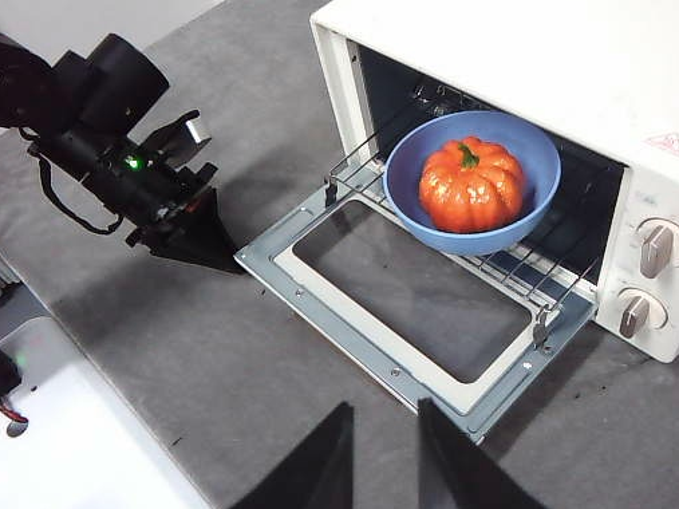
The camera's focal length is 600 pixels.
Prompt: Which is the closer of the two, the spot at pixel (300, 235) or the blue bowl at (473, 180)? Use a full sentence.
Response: Of the spot at pixel (300, 235) and the blue bowl at (473, 180), nearest the camera position is the blue bowl at (473, 180).

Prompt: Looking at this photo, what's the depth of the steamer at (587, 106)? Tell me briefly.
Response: The steamer at (587, 106) sits 37.9 cm from the camera.

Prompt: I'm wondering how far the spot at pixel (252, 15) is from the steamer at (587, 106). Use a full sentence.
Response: Measured point to point, the steamer at (587, 106) and the spot at pixel (252, 15) are 67.3 cm apart.

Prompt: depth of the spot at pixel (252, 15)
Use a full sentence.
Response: The scene depth at the spot at pixel (252, 15) is 92.9 cm.

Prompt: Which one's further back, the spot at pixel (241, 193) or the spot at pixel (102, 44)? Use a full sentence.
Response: Between the spot at pixel (241, 193) and the spot at pixel (102, 44), the one lying at greater depth is the spot at pixel (241, 193).

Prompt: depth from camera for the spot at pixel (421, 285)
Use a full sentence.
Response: From where the picture was taken, the spot at pixel (421, 285) is about 56.9 cm away.

